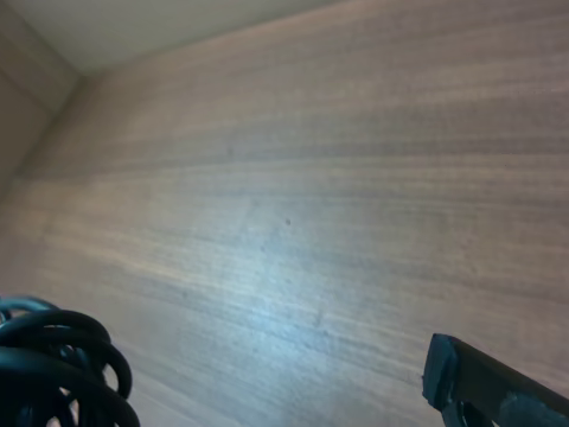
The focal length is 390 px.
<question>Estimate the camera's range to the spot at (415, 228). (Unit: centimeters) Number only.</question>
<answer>28.1</answer>
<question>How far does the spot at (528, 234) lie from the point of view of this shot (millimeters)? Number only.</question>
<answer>247</answer>
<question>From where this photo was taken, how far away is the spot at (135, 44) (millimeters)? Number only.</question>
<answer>664</answer>
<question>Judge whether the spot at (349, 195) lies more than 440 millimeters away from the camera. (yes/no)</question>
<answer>no</answer>
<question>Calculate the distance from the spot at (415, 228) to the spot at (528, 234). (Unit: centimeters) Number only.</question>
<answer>6.5</answer>
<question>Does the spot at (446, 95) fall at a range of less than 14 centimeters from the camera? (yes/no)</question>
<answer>no</answer>
